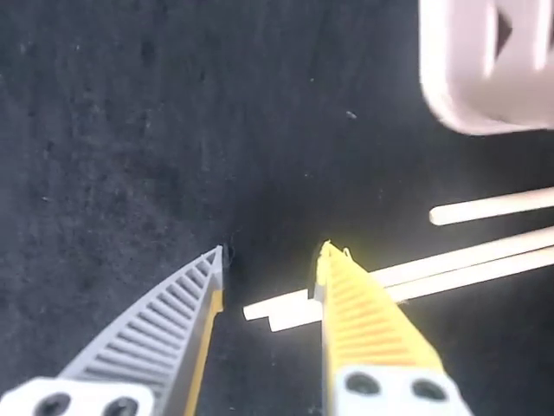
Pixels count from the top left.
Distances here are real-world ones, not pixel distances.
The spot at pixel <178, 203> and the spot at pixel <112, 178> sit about 0.9 in from each other.
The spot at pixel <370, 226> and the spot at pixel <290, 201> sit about 1.1 in from each other.
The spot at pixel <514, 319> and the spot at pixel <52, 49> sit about 6.9 in from each other.
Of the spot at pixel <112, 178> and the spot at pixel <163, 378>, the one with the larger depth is the spot at pixel <112, 178>.
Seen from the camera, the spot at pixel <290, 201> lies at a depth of 5.1 in.
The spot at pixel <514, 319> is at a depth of 5.5 in.
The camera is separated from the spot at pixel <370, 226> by 5.2 in.
